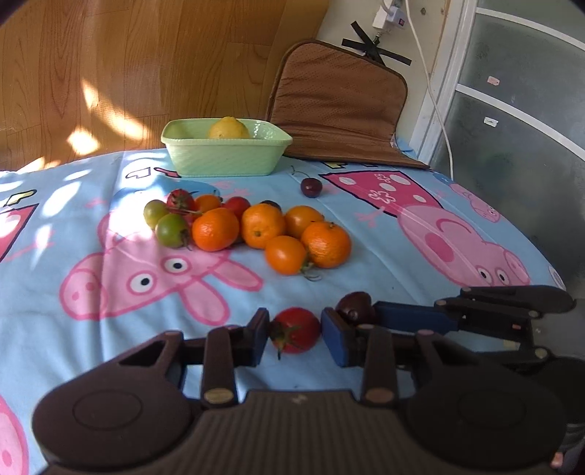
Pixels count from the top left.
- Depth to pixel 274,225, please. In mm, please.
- 215 millimeters
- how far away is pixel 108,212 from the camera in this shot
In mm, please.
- 224 millimeters
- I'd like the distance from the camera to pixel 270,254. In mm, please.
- 204 millimeters
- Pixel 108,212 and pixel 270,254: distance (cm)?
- 17.7 centimeters
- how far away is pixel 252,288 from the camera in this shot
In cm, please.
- 19.2 centimeters
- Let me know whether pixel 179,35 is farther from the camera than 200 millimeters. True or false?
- true
